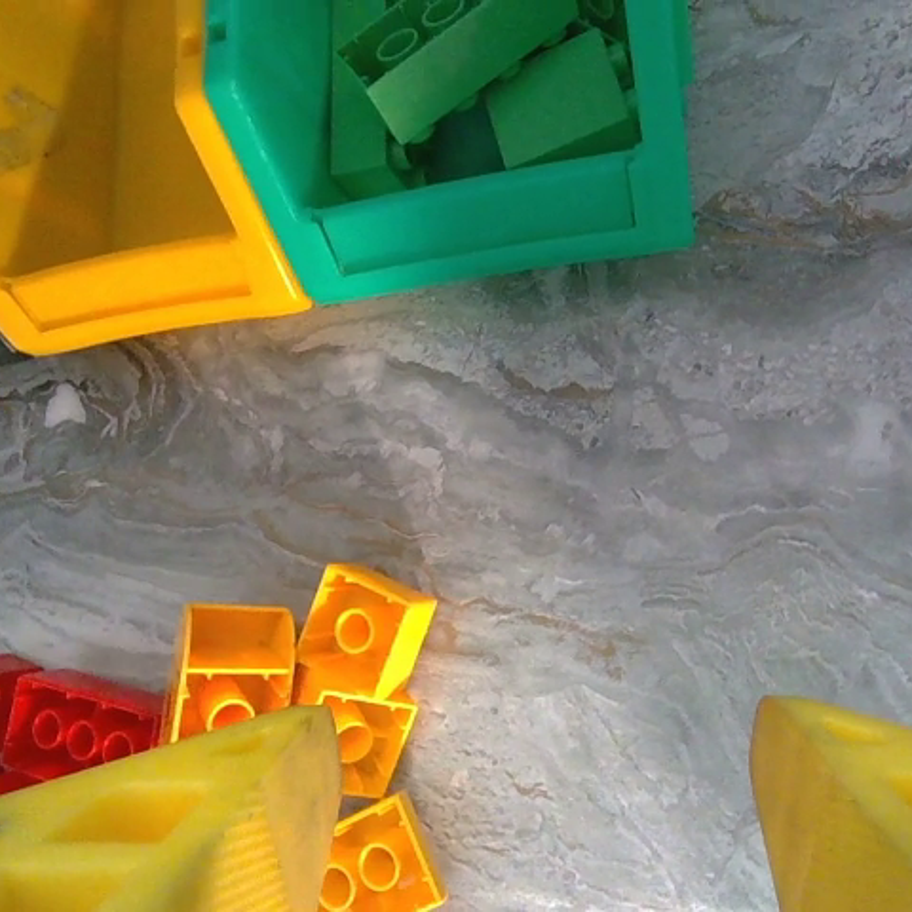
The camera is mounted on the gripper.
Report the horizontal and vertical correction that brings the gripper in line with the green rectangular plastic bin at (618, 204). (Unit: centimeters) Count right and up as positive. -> +2.1, +4.8
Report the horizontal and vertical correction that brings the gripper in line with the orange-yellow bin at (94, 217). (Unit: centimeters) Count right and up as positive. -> -17.7, +3.3
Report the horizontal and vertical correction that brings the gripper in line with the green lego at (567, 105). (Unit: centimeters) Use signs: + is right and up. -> +0.8, +7.3
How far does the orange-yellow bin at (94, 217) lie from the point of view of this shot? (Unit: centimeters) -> 29.2
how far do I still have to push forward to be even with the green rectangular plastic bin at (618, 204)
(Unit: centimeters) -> 14.1
